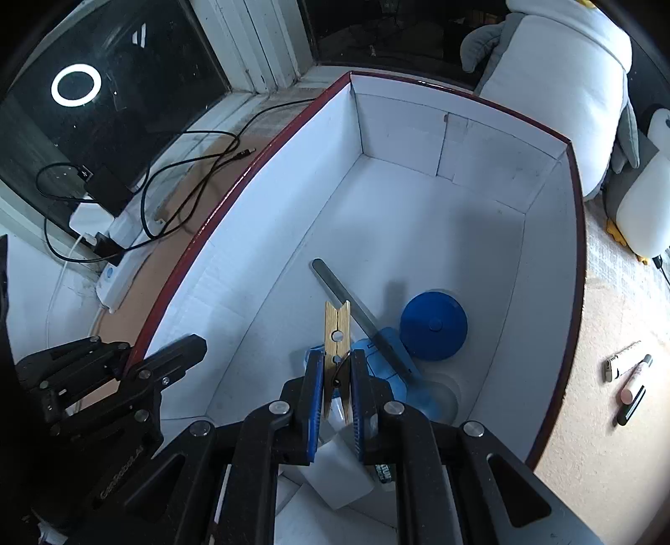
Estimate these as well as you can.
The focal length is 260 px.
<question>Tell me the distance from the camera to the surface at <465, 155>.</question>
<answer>181 millimetres</answer>
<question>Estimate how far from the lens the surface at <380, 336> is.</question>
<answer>176 millimetres</answer>
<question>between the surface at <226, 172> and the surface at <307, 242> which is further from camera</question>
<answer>the surface at <226, 172></answer>
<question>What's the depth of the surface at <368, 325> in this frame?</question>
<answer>184 millimetres</answer>
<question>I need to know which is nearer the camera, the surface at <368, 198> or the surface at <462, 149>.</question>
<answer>the surface at <462, 149></answer>
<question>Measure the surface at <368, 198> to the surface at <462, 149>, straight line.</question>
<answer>98 millimetres</answer>
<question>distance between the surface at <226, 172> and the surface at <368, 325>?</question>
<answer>255 millimetres</answer>
